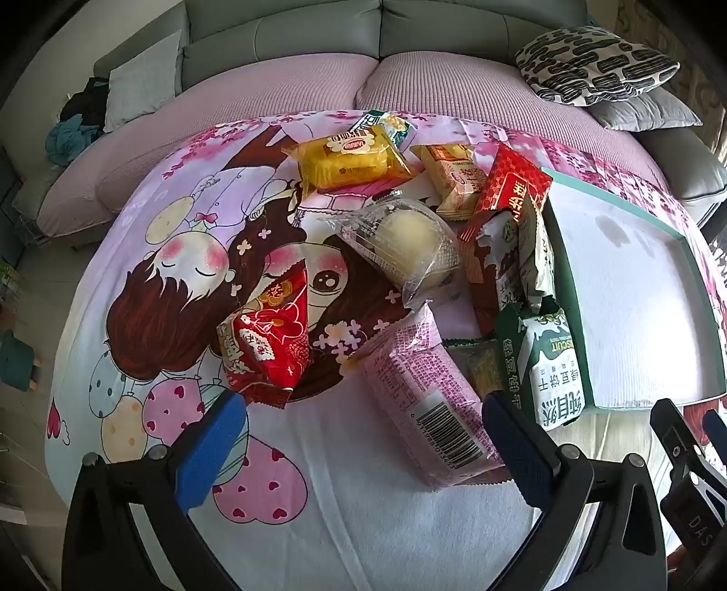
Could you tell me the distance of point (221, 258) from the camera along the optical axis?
0.218 m

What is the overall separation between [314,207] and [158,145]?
1.737 feet

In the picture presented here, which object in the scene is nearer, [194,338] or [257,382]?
[257,382]

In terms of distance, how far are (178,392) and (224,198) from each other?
0.188 metres

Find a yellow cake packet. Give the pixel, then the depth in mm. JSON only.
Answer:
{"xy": [354, 157], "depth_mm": 211}

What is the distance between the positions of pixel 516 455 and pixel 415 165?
0.892 ft

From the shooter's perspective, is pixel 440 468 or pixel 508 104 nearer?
pixel 440 468

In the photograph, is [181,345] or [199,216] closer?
[181,345]

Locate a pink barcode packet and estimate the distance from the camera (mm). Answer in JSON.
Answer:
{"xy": [427, 400], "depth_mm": 118}

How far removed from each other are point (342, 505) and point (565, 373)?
0.482 feet

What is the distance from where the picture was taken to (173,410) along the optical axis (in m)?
0.162

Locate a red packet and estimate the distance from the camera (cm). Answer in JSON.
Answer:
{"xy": [268, 345], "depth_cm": 13.3}

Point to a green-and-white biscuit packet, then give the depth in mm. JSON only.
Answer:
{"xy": [543, 363], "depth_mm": 120}

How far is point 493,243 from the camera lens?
0.478 ft

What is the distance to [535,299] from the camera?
0.157 m

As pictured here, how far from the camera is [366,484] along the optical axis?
0.142m

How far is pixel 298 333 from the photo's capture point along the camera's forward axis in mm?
155

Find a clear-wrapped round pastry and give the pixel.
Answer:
(409, 241)

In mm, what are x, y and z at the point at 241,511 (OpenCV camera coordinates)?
(-77, 126, 132)

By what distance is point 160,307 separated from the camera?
0.641 feet

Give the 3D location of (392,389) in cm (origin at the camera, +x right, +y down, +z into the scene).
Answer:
(1.4, 3.7, 12.9)

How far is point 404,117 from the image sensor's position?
30.8cm
